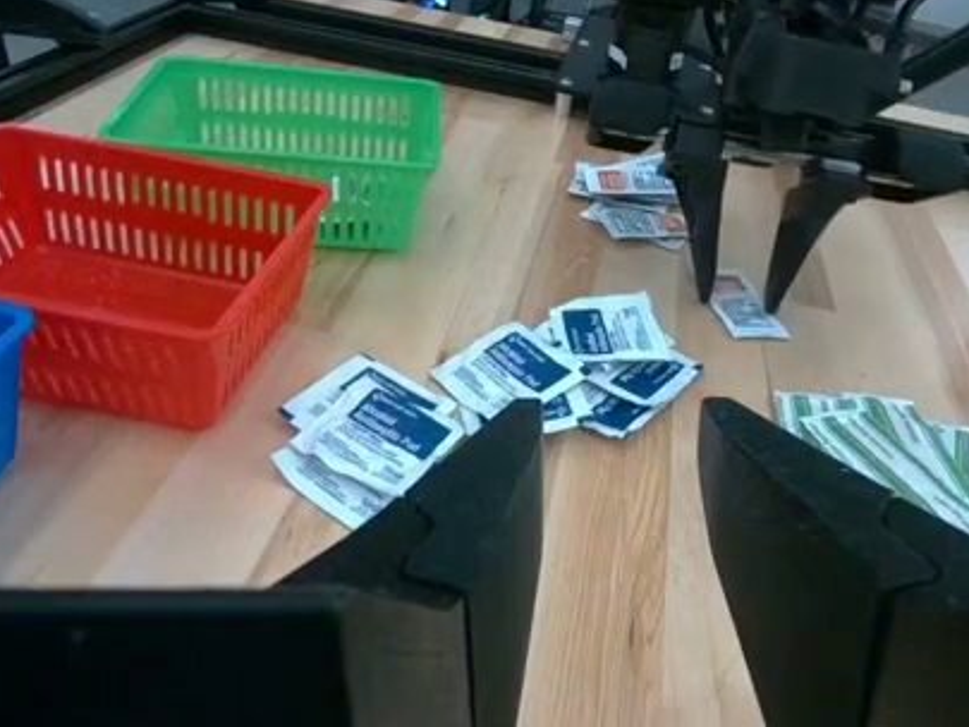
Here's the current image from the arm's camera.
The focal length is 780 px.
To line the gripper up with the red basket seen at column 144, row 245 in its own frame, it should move 200 mm to the left and 40 mm down.
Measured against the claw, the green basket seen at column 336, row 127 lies left.
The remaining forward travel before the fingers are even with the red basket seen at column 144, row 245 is 245 mm.
